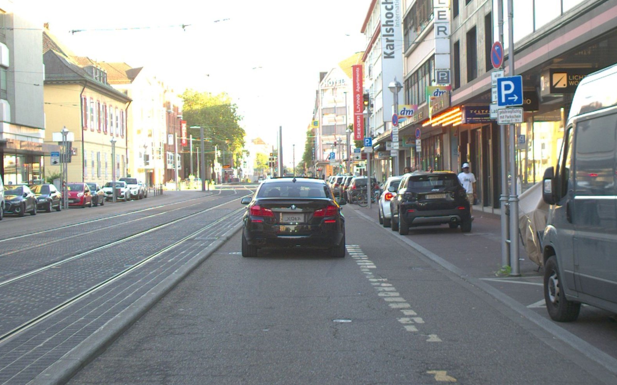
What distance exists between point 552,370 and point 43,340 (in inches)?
177

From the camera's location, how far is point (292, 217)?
23.1m

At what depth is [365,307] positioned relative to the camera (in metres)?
15.1

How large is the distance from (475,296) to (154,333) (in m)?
5.17

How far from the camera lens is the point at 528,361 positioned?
1089 centimetres

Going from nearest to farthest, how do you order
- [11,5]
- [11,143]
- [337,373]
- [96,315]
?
[337,373] < [96,315] < [11,143] < [11,5]

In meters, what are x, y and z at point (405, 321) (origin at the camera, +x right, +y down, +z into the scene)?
(0.99, 1.32, 13.66)

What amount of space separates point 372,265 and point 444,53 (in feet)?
143

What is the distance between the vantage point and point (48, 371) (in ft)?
32.3

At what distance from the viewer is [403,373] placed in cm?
1011

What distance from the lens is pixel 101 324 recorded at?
12.8 m

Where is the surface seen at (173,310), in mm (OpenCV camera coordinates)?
(-1514, 1316, 14958)

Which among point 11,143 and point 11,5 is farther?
point 11,5

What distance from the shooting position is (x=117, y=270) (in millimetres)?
20172

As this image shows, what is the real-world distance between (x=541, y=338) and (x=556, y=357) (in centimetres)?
123

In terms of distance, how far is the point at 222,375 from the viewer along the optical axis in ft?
33.1

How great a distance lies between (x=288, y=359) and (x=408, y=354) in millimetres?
1101

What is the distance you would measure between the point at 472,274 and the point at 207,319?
678cm

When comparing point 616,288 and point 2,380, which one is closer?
point 2,380

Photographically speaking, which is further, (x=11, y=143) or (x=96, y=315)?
(x=11, y=143)

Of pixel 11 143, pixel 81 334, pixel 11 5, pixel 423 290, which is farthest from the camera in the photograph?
pixel 11 5

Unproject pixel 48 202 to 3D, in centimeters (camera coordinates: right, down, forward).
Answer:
(-1218, 44, 6251)

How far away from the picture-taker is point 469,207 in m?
32.0
